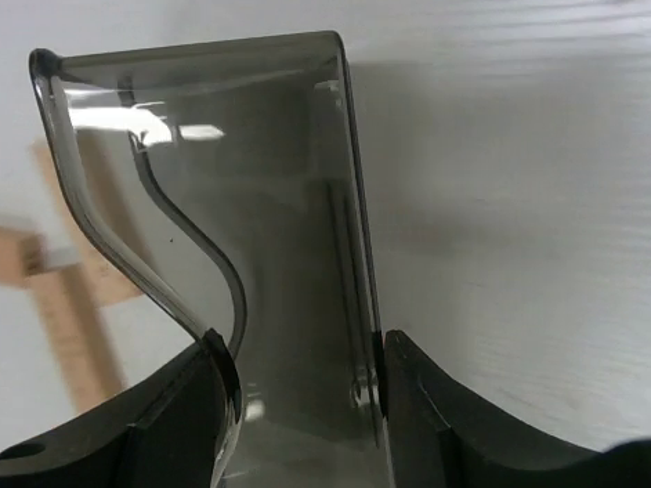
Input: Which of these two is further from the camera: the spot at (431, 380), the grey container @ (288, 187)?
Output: the grey container @ (288, 187)
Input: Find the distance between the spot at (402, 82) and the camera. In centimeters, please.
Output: approximately 17.5 centimeters
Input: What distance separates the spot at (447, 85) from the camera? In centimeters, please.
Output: approximately 17.0 centimeters
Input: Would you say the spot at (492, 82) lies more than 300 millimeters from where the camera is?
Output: no
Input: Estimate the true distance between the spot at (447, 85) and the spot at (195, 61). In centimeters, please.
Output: approximately 8.1 centimeters
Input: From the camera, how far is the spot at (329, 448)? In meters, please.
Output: approximately 0.146 meters
